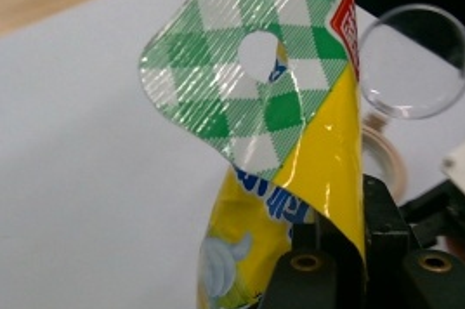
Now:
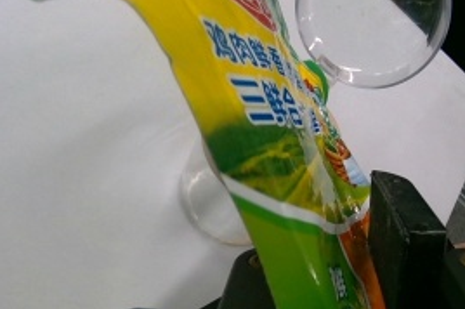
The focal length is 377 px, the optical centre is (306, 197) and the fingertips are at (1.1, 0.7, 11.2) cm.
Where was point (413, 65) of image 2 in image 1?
[451, 94]
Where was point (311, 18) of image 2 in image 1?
[367, 77]
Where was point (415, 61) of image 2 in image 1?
[452, 92]
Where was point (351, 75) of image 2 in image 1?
[403, 111]
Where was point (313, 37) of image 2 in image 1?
[370, 89]
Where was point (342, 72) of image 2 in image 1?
[396, 110]
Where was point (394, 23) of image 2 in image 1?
[430, 66]
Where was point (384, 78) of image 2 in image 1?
[429, 109]
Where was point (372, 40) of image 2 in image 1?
[415, 82]
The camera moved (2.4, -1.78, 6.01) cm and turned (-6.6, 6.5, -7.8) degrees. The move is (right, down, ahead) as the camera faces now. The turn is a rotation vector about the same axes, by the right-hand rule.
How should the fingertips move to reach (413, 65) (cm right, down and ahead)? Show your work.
Same point in image 1: (451, 94)
Lens distortion: small
Corrected for the turn = (451, 94) rotated by (6.6, -6.5, 7.8) degrees = (423, 69)
Disparity in x = 423 - 413 = 10 px
Pixels from centre = 423 - 306 = 117 px
Depth = (focal length * move right - pixels from centre * move ahead) / disparity = (377 * 2.4 - 117 * 6.01) / 10 = (904.8 - 703.17) / 10 = 201.63 / 10 = 20.2 cm
Right of the camera = (x - centre x) * depth / focal length = (413 - 306) * 20.2 / 377 = 5.7 cm
Down from the camera = (y - centre y) * depth / focal length = (65 - 197) * 20.2 / 377 = -7.1 cm
Offset = (right, down, depth) - fingertips = (5.7, -7.1, 20.2) - (1.1, 0.7, 11.2) = (4.6, -7.8, 9.0) cm
Would closing now pinch that exact spot? no
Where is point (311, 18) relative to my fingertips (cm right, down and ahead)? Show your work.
Same point in image 1: (367, 77)
Lens distortion: small
Corrected for the turn = (367, 77) rotated by (6.6, -6.5, 7.8) degrees = (345, 36)
Disparity in x = 345 - 311 = 34 px
Pixels from centre = 345 - 306 = 39 px
Depth = (focal length * move right - pixels from centre * move ahead) / disparity = (377 * 2.4 - 39 * 6.01) / 34 = (904.8 - 234.39) / 34 = 670.41 / 34 = 19.7 cm
Right of the camera = (x - centre x) * depth / focal length = (311 - 306) * 19.7 / 377 = 0.3 cm
Down from the camera = (y - centre y) * depth / focal length = (18 - 197) * 19.7 / 377 = -9.4 cm
Offset = (right, down, depth) - fingertips = (0.3, -9.4, 19.7) - (1.1, 0.7, 11.2) = (-0.8, -10.1, 8.5) cm
Would closing now pinch that exact spot? no
